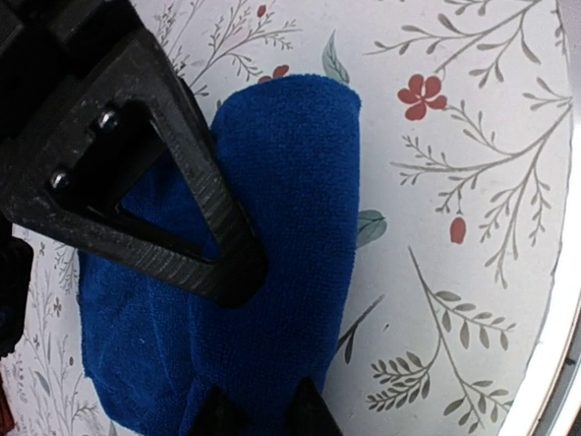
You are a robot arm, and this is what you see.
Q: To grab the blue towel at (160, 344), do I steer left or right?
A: Left
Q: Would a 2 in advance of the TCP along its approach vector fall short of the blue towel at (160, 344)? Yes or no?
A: No
